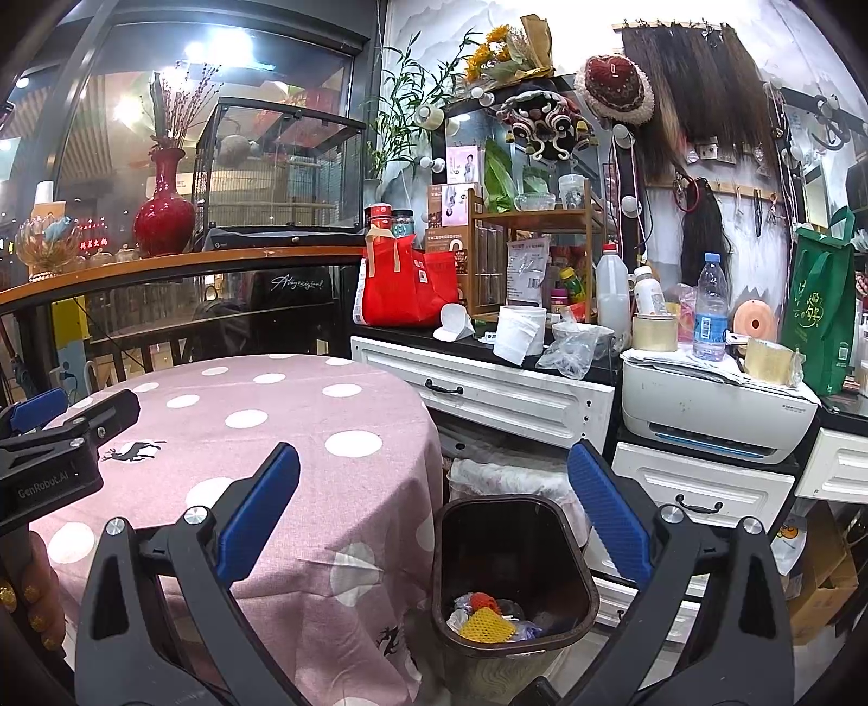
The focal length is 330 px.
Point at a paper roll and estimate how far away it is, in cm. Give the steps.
Pixel: (521, 332)
Edges: (516, 364), (523, 305)
Apparent size = √((523 - 516)² + (364 - 305)²) = 59 px
Actual size ≈ 12.1 cm
Depth = focal length · actual size / apparent size = 330 · 12.1 / 59 = 67.7 cm
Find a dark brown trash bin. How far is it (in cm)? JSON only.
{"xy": [565, 549], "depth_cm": 41.5}
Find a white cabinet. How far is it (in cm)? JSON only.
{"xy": [489, 391], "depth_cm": 73.7}
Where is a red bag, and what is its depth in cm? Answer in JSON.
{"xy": [407, 288], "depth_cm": 90.9}
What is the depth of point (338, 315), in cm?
164.0
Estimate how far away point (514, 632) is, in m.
0.387
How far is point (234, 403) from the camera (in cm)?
50.2
